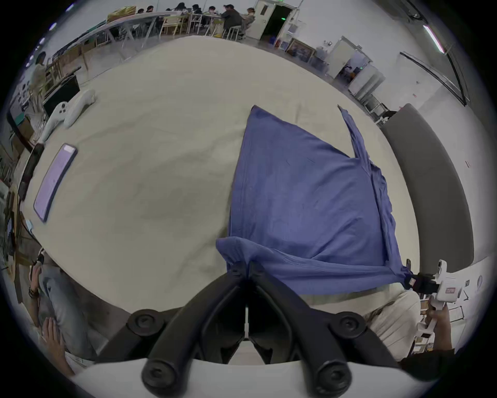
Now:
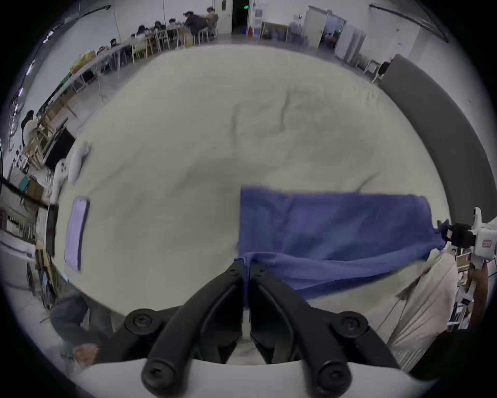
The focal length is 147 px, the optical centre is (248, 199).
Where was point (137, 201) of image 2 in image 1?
[127, 165]
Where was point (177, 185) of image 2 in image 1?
[174, 160]
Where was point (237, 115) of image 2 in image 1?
[249, 114]
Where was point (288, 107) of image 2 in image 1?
[296, 121]
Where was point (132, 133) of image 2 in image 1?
[141, 98]
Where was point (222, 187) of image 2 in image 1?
[219, 175]
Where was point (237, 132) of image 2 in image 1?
[245, 128]
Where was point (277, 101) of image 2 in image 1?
[288, 113]
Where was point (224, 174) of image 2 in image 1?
[224, 163]
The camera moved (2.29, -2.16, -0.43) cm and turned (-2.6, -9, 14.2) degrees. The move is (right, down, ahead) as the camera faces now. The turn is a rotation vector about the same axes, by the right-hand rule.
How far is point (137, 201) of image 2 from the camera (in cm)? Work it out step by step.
In image 1: (127, 165)
Lens distortion: too large to triangulate
Depth by eye ~ 21.5 cm
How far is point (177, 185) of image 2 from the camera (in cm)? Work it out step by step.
In image 1: (174, 160)
Lens distortion: too large to triangulate
Depth by eye ~ 23.3 cm
